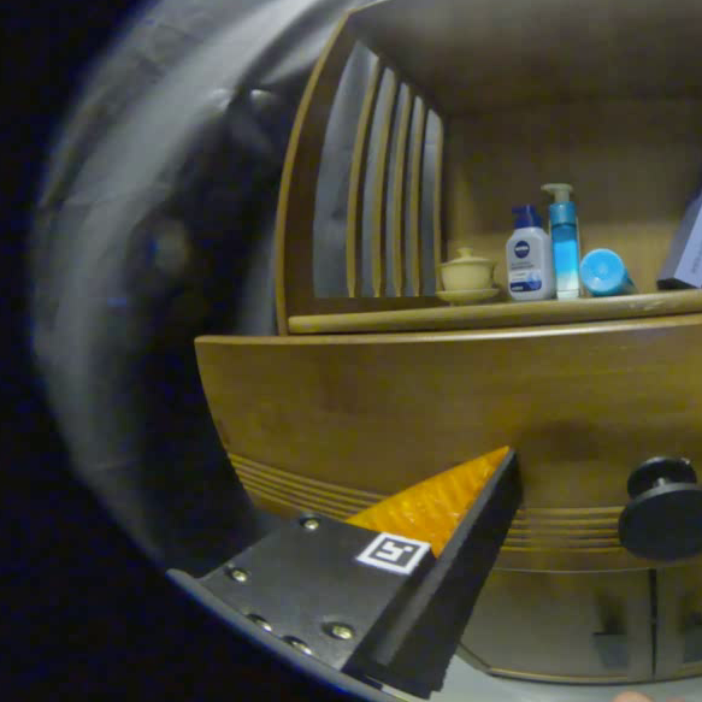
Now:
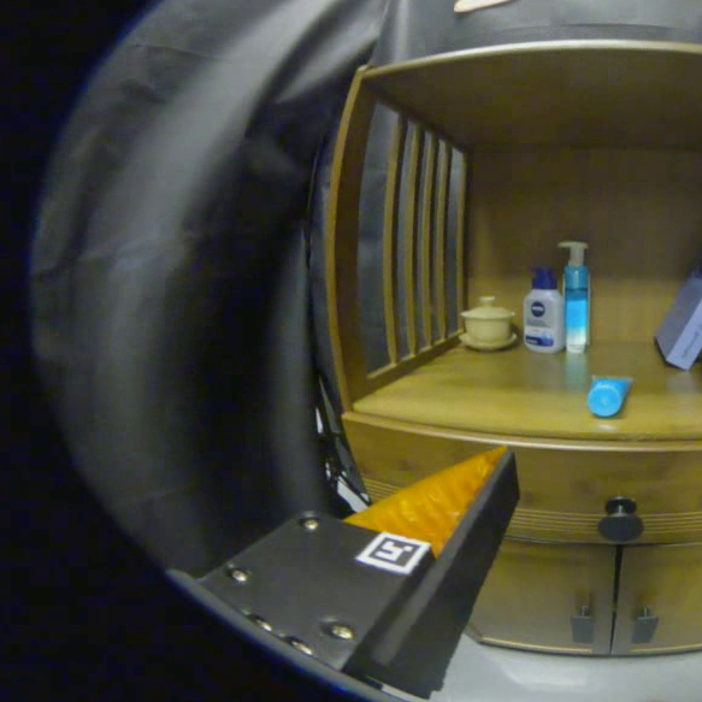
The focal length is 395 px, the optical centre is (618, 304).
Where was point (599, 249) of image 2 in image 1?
[585, 195]
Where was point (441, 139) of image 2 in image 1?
[418, 95]
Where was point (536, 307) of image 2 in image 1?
[520, 247]
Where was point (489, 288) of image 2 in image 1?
[469, 243]
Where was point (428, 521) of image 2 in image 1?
on the gripper
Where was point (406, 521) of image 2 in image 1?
on the gripper
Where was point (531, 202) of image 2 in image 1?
[511, 157]
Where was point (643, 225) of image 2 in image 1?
[630, 169]
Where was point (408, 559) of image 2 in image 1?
on the gripper
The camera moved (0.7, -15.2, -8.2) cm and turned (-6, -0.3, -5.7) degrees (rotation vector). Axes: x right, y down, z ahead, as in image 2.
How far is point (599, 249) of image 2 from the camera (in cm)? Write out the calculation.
Same point in image 1: (585, 195)
Lens distortion: too large to triangulate
Estimated depth ≈ 64.8 cm
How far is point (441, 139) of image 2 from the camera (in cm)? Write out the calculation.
Same point in image 1: (418, 95)
Lens distortion: too large to triangulate
Estimated depth ≈ 49.3 cm
